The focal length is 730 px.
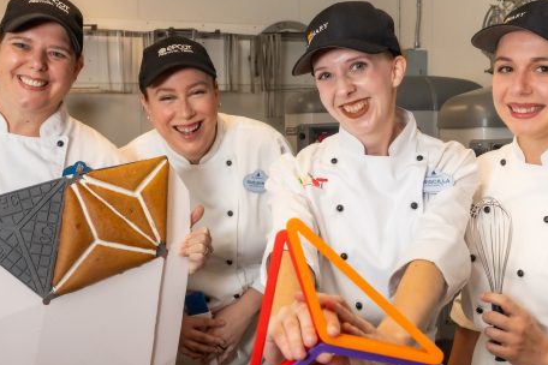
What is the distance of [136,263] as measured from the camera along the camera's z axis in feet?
4.94

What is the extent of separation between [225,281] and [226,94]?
3434mm

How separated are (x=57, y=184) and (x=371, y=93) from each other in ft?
2.13

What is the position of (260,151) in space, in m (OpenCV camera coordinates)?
(-0.04, -0.08, 2.03)

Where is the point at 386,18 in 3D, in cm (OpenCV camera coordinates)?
(22, -33, 147)

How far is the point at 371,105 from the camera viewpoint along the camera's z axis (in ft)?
4.80

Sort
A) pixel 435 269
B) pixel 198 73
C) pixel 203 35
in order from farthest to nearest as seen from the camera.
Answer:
pixel 203 35 → pixel 198 73 → pixel 435 269

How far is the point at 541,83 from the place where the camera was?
139 cm

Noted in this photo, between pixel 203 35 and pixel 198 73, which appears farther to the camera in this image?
pixel 203 35

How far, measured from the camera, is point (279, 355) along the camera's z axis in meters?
1.09

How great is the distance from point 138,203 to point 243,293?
517mm

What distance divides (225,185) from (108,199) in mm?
545

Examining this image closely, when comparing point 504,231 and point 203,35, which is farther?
point 203,35

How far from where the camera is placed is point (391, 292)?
1.43 m

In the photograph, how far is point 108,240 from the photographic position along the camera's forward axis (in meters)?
1.47

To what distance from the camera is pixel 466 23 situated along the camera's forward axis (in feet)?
14.0

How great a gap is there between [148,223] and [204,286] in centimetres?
44

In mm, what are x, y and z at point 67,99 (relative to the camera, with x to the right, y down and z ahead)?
(-1399, -566, 4976)

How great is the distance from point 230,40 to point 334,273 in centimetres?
386

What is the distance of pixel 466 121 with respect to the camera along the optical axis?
2.78 metres

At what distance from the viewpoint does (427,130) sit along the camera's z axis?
3.65 m

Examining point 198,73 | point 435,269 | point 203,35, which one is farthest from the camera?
point 203,35

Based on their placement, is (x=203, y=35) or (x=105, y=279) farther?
(x=203, y=35)
